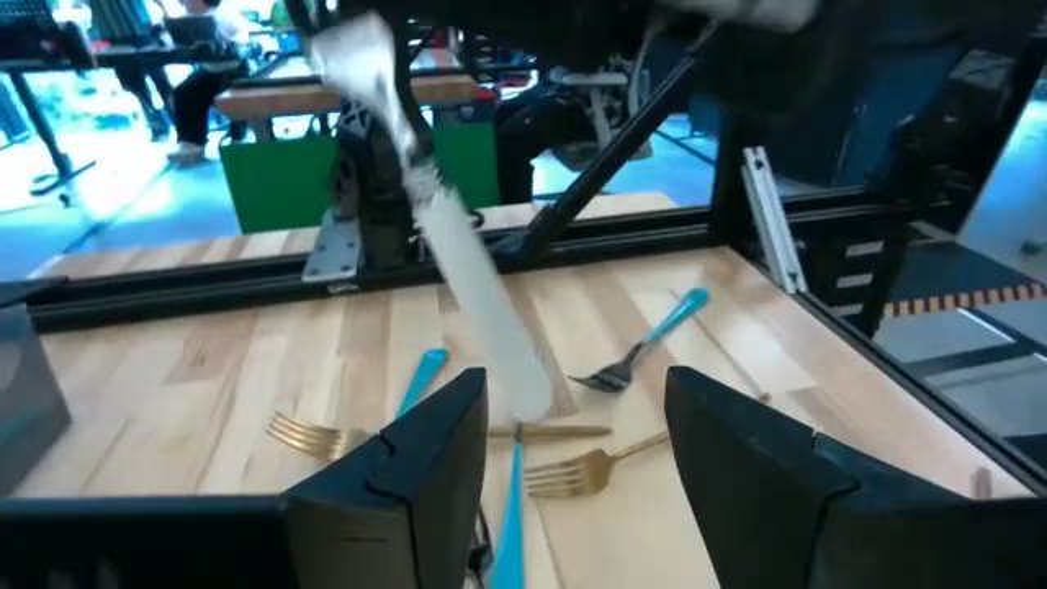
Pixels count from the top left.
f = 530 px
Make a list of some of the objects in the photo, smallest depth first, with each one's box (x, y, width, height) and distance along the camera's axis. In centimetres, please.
gold fork: [525, 432, 144, 65], 31.6 cm
gold fork: [267, 412, 345, 48], 33.9 cm
fork with blue handle: [569, 288, 141, 105], 38.9 cm
green panel: [221, 137, 116, 97], 158.0 cm

